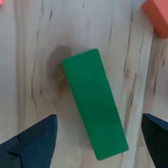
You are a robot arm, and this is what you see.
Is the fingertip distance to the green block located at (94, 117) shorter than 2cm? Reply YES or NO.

YES.

